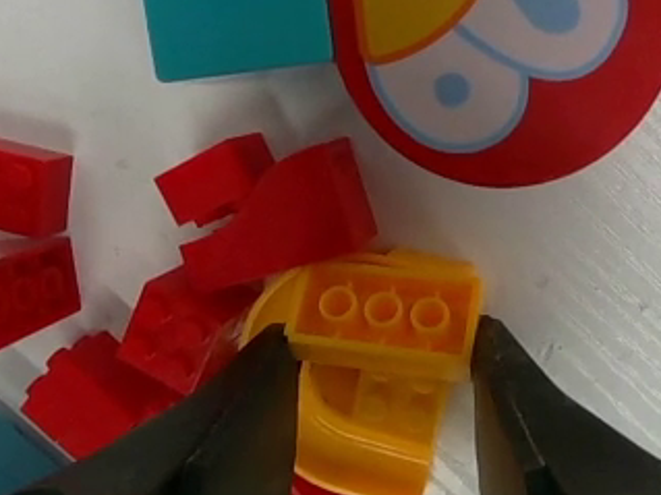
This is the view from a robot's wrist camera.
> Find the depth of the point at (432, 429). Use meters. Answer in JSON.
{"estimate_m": 0.145}
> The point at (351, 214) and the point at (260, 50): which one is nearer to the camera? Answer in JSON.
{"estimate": "point at (260, 50)"}
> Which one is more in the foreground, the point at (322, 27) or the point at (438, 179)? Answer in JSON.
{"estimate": "point at (322, 27)"}
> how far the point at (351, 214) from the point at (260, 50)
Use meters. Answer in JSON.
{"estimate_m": 0.056}
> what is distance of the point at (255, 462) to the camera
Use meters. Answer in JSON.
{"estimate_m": 0.106}
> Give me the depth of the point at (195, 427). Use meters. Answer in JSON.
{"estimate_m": 0.098}
